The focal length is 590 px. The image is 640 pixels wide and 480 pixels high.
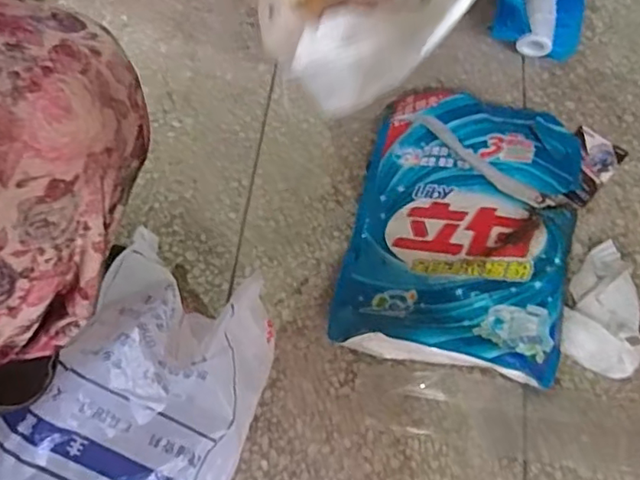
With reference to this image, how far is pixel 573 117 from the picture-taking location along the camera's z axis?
62.7 centimetres

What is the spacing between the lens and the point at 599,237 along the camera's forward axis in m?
0.575

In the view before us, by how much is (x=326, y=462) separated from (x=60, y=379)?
238mm

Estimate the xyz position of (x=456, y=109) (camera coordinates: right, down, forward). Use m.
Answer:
(0.147, -0.141, 0.621)

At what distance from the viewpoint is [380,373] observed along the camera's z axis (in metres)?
0.555

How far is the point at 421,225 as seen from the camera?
23.78 inches

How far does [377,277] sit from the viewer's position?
0.588m

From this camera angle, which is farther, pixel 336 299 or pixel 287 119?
pixel 287 119

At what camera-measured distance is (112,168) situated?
0.272 m

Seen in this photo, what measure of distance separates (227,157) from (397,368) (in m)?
0.298

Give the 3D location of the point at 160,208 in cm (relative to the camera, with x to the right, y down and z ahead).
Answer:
(-17.1, -3.5, 65.2)

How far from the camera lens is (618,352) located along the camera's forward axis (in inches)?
20.41

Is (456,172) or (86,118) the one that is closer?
(86,118)

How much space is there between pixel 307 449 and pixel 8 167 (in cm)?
39.4

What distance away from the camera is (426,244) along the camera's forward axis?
597mm

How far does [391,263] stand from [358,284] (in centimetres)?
4.0

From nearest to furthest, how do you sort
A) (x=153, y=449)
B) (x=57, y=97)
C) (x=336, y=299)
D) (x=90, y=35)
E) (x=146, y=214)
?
1. (x=57, y=97)
2. (x=90, y=35)
3. (x=153, y=449)
4. (x=336, y=299)
5. (x=146, y=214)

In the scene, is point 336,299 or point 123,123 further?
point 336,299

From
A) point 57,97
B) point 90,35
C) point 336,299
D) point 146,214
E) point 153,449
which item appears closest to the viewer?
point 57,97

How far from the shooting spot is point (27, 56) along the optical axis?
231 millimetres

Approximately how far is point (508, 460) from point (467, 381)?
7.5cm

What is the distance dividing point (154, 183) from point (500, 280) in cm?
38.2

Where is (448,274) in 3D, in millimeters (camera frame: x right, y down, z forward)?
(128, 34, 576)
